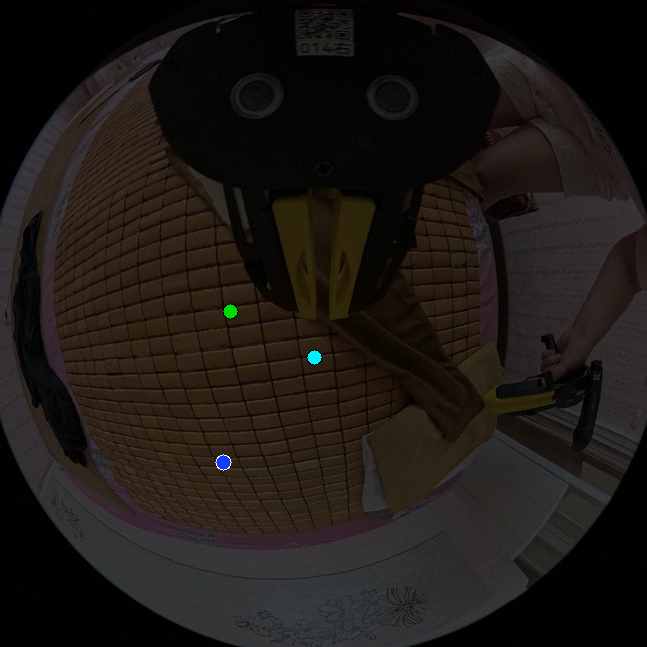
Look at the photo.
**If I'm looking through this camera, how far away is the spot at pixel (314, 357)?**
243mm

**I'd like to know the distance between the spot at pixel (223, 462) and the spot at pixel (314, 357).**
241mm

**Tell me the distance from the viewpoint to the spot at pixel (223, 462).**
227mm

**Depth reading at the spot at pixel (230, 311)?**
220mm

